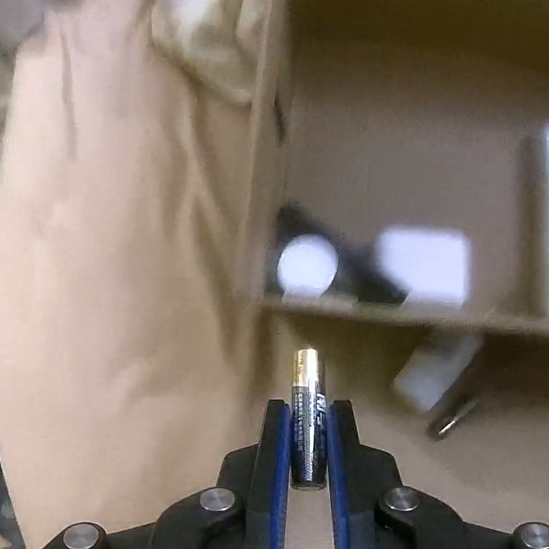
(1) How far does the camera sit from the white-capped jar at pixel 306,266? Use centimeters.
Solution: It's about 20.0 cm away.
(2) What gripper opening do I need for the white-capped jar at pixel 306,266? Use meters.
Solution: I'd say 0.027 m.
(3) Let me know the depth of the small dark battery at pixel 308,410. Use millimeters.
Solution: About 114 mm.
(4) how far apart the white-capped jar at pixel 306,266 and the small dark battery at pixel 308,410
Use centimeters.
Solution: It's about 9.6 cm.
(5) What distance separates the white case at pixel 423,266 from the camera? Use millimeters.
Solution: That's 228 mm.
